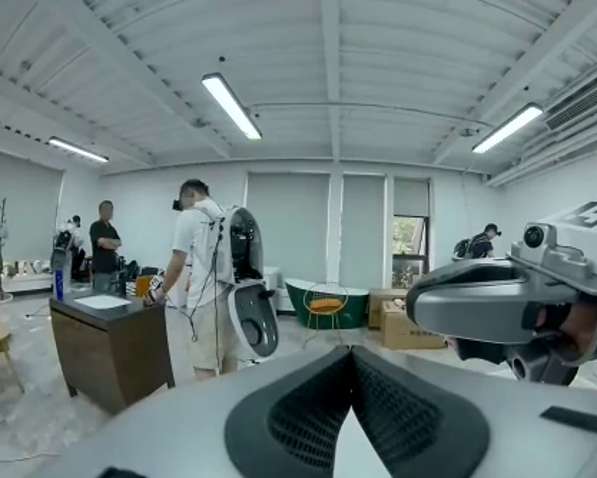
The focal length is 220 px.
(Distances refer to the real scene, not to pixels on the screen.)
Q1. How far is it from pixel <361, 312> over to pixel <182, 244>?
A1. 2.53 m

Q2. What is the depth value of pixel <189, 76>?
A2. 1.96 m

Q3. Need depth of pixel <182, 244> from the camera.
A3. 1.20 m

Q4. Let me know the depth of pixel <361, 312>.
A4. 2.92 m

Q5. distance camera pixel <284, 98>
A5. 2.30 m

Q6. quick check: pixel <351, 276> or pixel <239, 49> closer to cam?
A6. Pixel <239, 49>

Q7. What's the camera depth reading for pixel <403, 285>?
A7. 3.49 m

